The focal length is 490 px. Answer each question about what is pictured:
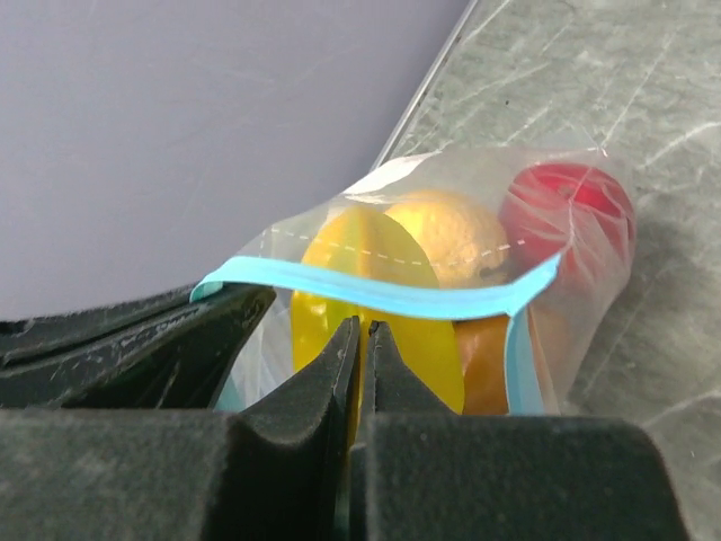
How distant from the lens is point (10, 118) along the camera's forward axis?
1.297 feet

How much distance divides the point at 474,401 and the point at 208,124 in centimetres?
38.5

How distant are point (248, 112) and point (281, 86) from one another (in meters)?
0.040

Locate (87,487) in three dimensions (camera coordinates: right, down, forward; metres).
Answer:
(-0.017, 0.014, 0.031)

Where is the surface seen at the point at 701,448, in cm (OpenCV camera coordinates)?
(18.4, 9.6, 25.3)

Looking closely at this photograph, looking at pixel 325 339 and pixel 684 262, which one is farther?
pixel 684 262

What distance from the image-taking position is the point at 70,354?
0.149 metres

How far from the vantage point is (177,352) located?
16.5 centimetres

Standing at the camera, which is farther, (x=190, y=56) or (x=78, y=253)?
(x=78, y=253)

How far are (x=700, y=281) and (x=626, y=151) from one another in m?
0.100

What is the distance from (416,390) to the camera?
0.089m

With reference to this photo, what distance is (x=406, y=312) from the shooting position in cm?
15.7

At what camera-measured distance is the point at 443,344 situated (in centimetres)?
16.7

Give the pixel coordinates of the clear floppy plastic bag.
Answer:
[590,281]

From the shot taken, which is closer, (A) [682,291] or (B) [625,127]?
(A) [682,291]

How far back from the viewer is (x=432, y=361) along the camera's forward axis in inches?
6.45

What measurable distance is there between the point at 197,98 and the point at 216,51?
45mm

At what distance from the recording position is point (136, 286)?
0.525 m
